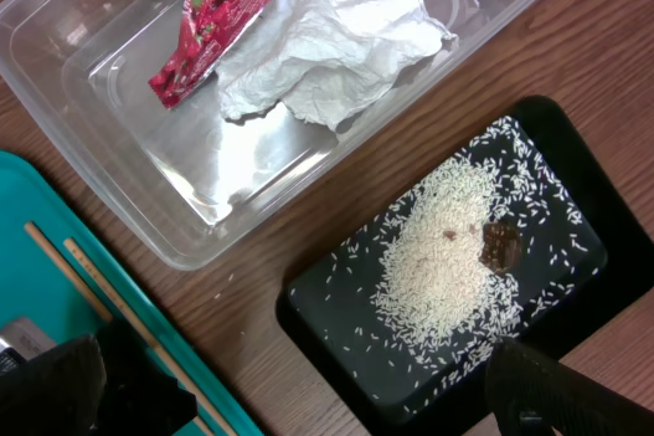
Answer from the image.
Distance and direction, both horizontal and vertical, from the gripper's aim to the red wrapper?
a: left 53 mm, then up 83 mm
b: right 53 mm, then up 83 mm
c: right 53 mm, then down 83 mm
d: left 53 mm, then down 83 mm
Answer: a
Should the end effector go left or right so it's aligned with the black tray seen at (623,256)?
a: left
b: right
Answer: b
Project the fingertip-to-red wrapper vector onto the approach axis: how long is it?
a: 246 mm
b: 509 mm
c: 119 mm
Answer: a
